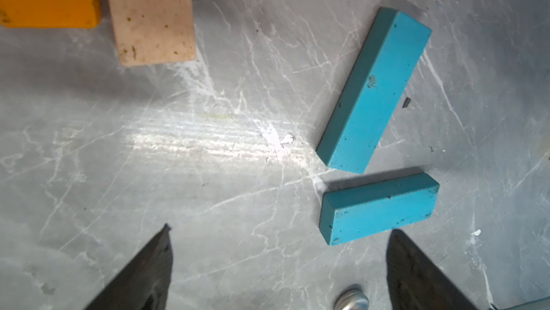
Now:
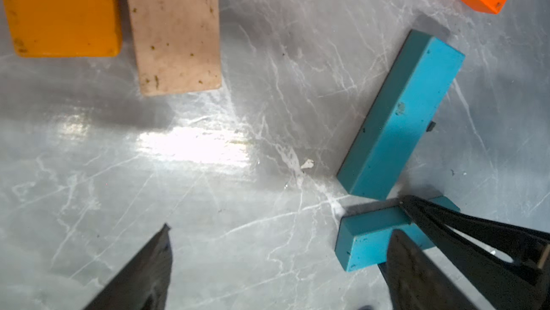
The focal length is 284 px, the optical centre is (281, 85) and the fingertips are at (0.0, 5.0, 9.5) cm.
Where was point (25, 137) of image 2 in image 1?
[11, 109]
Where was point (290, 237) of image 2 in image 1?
[274, 212]
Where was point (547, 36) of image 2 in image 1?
[515, 14]
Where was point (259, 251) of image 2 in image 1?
[244, 226]
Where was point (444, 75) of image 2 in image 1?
[413, 49]
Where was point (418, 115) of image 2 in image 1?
[390, 88]
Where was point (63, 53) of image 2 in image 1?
[44, 24]
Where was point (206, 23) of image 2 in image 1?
out of view
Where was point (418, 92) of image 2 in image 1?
[388, 66]
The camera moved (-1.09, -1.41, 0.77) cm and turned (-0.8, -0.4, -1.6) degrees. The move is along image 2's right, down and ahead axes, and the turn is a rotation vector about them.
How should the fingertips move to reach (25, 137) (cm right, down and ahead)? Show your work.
Match in image 1: (11, 109)
Lens distortion: small
Without the rotation = (11, 109) rotated by (0.8, 0.4, 1.6) degrees = (14, 97)
Shift in y = 97 - 137 = -40 px
Pixels from centre = 97 - 85 = 12 px
Depth = (focal length * move down - pixels from centre * move ahead) / shift = (284 * (-1.41) - 12 * 0.77) / (-40) = (-400.44 - 9.24) / (-40) = -409.68 / (-40) = 10.2 cm
Right of the camera = (x - centre x) * depth / focal length = (25 - 281) * 10.2 / 284 = -9.2 cm
Down from the camera = (y - centre y) * depth / focal length = (137 - 85) * 10.2 / 284 = 1.9 cm
Offset = (right, down, depth) - fingertips = (-9.2, 1.9, 10.2) - (0.0, 5.0, 9.5) = (-9.2, -3.1, 0.7) cm
Between the fingers? no
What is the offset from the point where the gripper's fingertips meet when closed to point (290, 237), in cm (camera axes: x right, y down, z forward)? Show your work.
Match in image 1: (274, 212)
Lens distortion: small
Without the rotation = (274, 212) rotated by (0.8, 0.4, 1.6) degrees = (273, 207)
Shift in y = 207 - 237 = -30 px
Pixels from centre = 207 - 85 = 122 px
Depth = (focal length * move down - pixels from centre * move ahead) / shift = (284 * (-1.41) - 122 * 0.77) / (-30) = (-400.44 - 93.94) / (-30) = -494.38 / (-30) = 16.5 cm
Right of the camera: about 0.5 cm
Down from the camera: about 8.3 cm
Offset = (right, down, depth) - fingertips = (0.5, 8.3, 16.5) - (0.0, 5.0, 9.5) = (0.5, 3.3, 7.0) cm
Between the fingers? no
